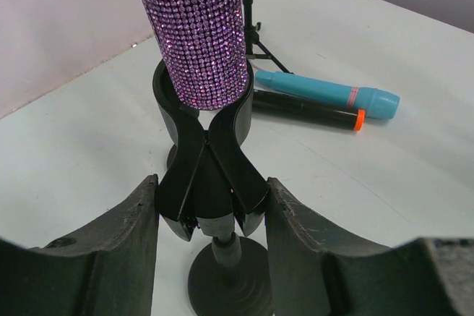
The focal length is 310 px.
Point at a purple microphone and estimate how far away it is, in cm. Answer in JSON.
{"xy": [191, 0], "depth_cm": 11.0}
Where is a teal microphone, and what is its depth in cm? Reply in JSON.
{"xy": [373, 100], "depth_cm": 46.8}
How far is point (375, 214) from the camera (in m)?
0.403
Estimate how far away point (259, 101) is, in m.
0.504
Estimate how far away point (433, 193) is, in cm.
41.1
